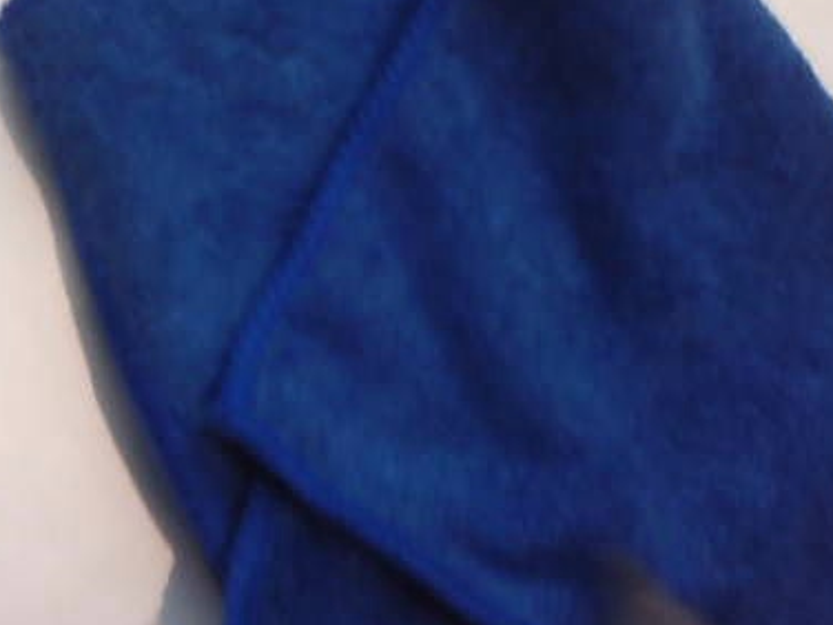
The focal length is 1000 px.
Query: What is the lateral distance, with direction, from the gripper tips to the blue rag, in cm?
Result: right by 3.6
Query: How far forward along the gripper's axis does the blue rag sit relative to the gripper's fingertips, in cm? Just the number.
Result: 8.3
